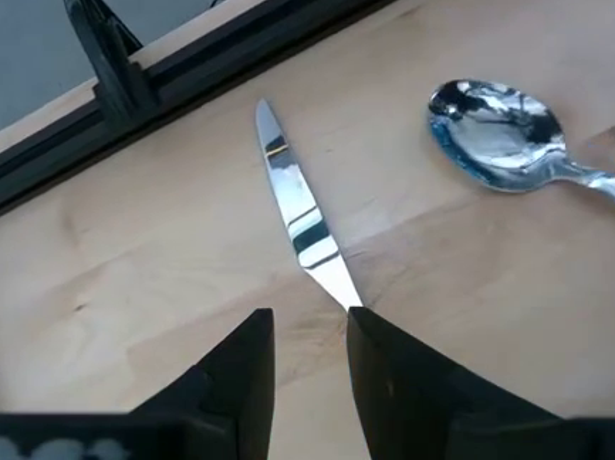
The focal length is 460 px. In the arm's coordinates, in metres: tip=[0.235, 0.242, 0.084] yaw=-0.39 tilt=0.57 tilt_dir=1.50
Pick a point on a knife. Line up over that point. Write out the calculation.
Knife: pixel (291, 202)
Going straight down, the gripper lands at: (341, 332)
Gap right in the image ≈ -0.021 m
Gap up in the image ≈ 0.058 m
Image right, in the arm's axes = (cos(yaw), sin(yaw)) = (cos(-0.39), sin(-0.39)) = (0.925, -0.380)
Image up, in the arm's axes = (-sin(yaw), cos(yaw)) = (0.380, 0.925)
Move = gap right × image right + gap up × image up = -0.021 × (0.925, -0.380) + 0.058 × (0.380, 0.925) = (0.003, 0.062) m
New position = tip + move = (0.235, 0.242) + (0.003, 0.062) = (0.238, 0.304) m
Distance to move = √(0.003² + 0.062²) = 0.062 m
Lined up before moving (within 0.02 m)? 0.062 ≥ 0.02, so no
